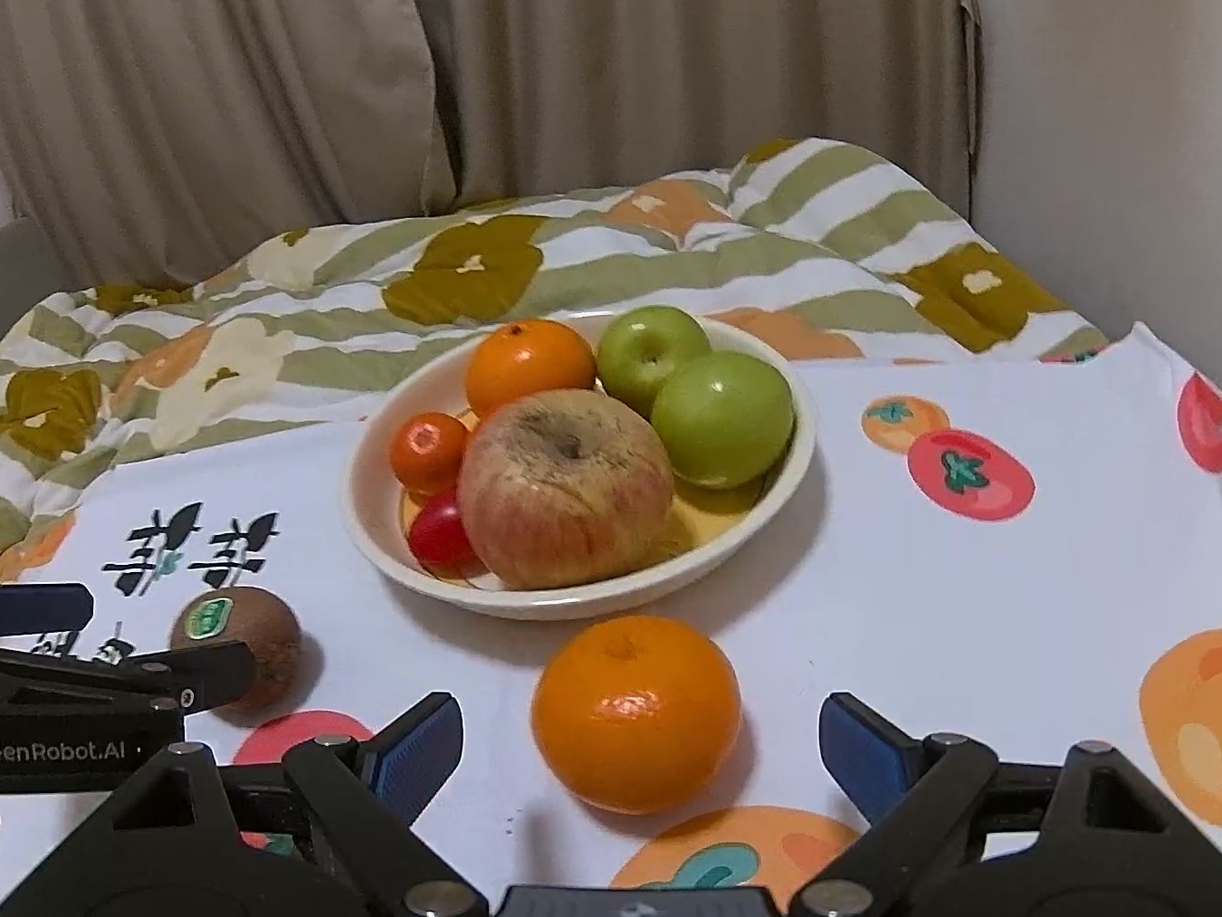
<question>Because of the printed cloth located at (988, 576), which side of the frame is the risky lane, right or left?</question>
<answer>Right.</answer>
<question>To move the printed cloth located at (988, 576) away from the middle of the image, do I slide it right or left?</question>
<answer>Right.</answer>
